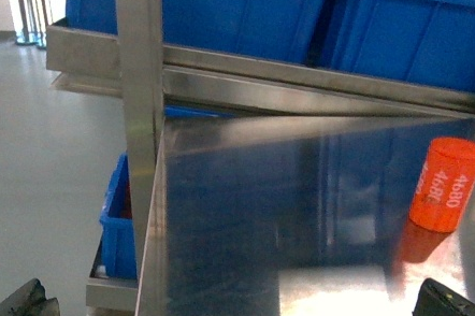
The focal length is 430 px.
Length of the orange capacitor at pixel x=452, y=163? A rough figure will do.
91 mm
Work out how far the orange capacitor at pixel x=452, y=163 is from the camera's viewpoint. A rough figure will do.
394 mm
